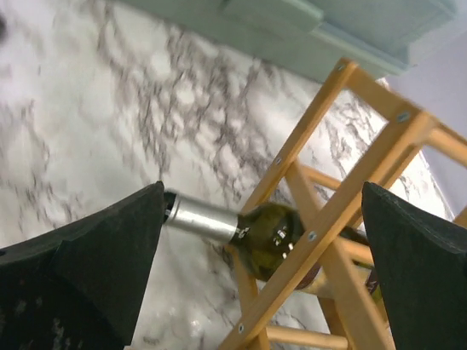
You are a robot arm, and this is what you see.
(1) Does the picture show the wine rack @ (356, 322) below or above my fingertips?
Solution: below
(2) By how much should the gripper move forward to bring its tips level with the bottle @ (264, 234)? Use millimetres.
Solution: 45 millimetres
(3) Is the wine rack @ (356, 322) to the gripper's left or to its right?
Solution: right
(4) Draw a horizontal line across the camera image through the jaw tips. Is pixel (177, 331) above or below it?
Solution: below
